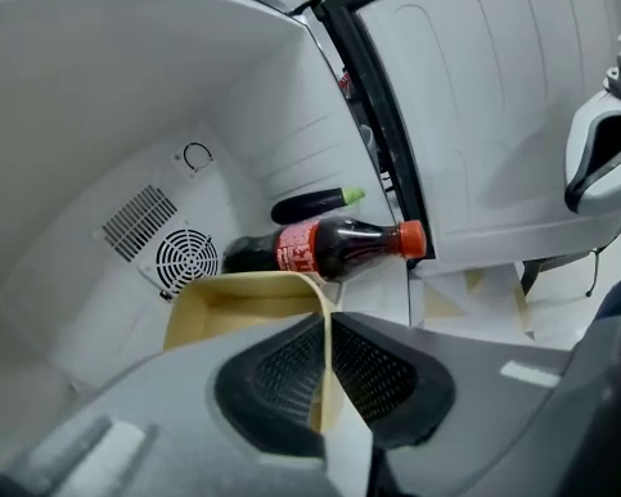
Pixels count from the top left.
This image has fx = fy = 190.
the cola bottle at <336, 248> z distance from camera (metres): 0.16
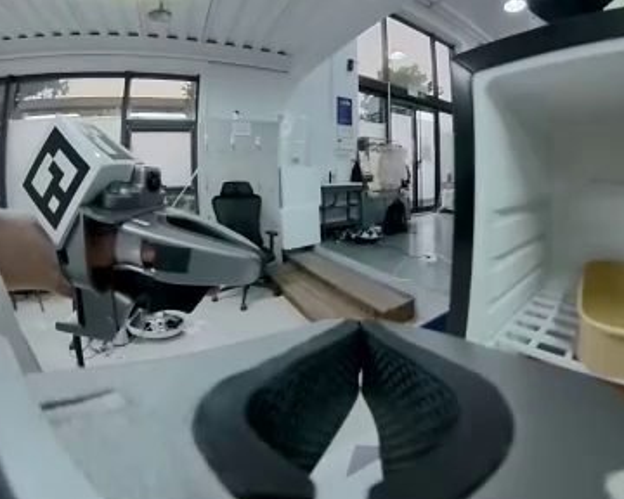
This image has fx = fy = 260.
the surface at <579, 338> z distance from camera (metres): 0.15
